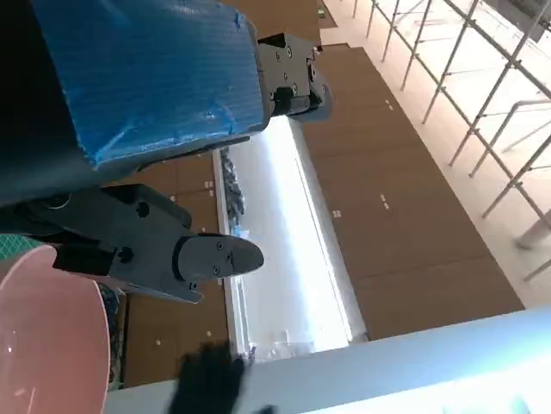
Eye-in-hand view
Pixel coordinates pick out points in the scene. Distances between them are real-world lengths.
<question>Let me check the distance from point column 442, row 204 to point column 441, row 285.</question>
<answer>approx. 0.57 m</answer>
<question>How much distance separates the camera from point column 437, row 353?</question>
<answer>approx. 1.03 m</answer>
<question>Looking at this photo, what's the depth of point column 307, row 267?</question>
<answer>approx. 2.06 m</answer>
